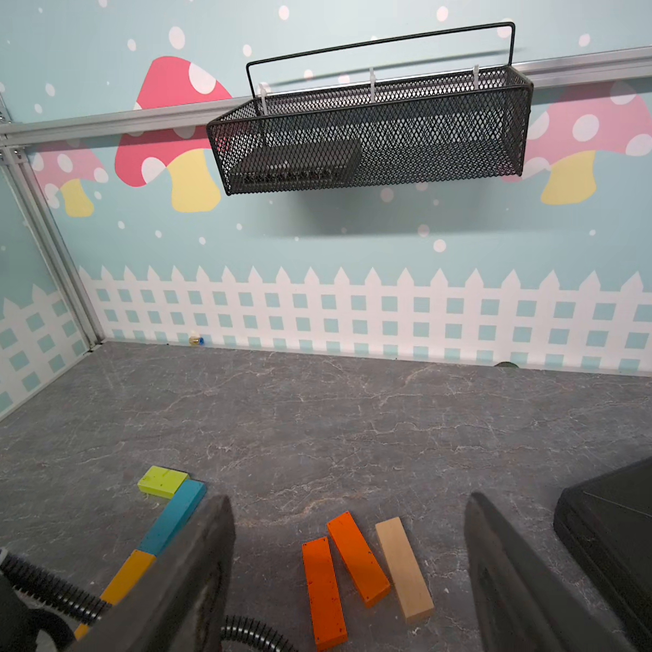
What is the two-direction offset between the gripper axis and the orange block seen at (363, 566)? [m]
right: 0.014 metres; down: 0.302 metres

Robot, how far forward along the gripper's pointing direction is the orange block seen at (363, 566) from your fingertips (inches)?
6.7 inches

